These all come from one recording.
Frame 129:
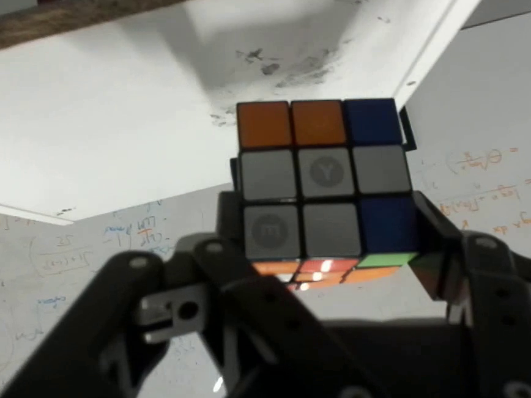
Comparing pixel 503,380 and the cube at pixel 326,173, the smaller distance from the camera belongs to pixel 503,380.
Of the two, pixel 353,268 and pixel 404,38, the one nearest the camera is pixel 353,268.
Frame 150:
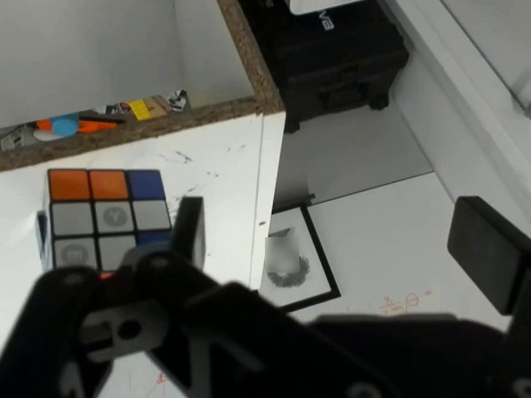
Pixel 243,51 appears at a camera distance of 26.0 cm.
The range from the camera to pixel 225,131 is 24.0 cm.
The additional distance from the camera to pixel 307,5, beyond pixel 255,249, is 91.9 cm.
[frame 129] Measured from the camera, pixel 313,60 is 21.9 cm away.
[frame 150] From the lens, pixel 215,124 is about 23.3 cm away.
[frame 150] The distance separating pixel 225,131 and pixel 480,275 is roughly 14.6 cm.
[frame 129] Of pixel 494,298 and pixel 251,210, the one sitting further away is pixel 251,210.
